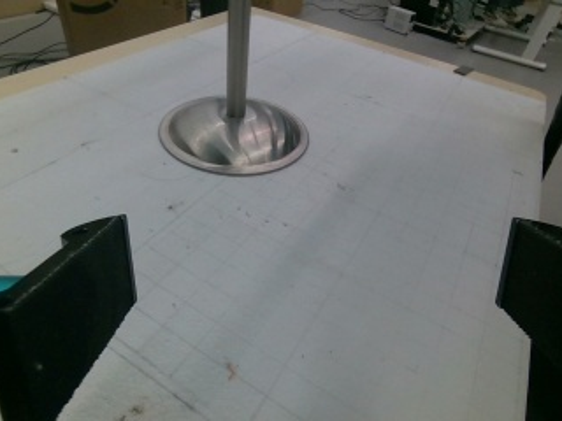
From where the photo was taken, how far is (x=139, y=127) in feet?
1.218

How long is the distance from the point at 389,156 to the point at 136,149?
0.800 ft

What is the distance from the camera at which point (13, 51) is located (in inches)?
74.80

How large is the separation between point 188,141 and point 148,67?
182 millimetres

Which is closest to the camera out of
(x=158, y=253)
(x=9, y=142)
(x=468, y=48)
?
(x=158, y=253)

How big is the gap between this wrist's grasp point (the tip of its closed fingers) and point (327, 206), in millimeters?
206

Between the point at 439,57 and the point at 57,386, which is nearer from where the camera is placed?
the point at 57,386

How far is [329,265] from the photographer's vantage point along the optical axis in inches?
10.57

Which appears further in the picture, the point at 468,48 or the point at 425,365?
the point at 468,48

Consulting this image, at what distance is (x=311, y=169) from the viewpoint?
35.2 centimetres

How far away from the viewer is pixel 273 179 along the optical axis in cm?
33.5

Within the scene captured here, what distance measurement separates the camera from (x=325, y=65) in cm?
54.8

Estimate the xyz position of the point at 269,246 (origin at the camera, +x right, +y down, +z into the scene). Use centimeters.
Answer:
(-0.8, 2.6, 27.6)

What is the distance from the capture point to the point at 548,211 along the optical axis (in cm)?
152.1

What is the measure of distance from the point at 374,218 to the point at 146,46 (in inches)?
16.26

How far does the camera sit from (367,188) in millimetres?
342

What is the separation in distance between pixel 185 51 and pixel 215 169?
0.281 m

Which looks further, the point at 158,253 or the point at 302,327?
the point at 158,253

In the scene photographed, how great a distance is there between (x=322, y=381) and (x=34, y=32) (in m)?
2.593

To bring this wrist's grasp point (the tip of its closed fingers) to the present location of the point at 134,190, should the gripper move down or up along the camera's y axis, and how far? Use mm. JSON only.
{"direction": "up", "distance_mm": 24}

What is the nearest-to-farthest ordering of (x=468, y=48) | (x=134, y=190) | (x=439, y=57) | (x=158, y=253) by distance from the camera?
1. (x=158, y=253)
2. (x=134, y=190)
3. (x=439, y=57)
4. (x=468, y=48)

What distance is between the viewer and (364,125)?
428mm

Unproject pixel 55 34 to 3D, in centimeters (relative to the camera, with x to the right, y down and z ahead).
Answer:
(-127.2, -99.5, 212.0)

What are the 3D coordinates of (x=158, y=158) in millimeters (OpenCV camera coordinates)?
(-108, -46, 336)

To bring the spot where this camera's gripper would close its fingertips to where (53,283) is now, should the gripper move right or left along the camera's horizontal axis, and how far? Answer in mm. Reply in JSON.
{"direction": "left", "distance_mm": 47}

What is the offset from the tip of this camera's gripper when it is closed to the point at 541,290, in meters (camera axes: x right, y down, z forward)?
(0.045, 0.009, -0.035)

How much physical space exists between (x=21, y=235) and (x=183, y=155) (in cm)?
13.9
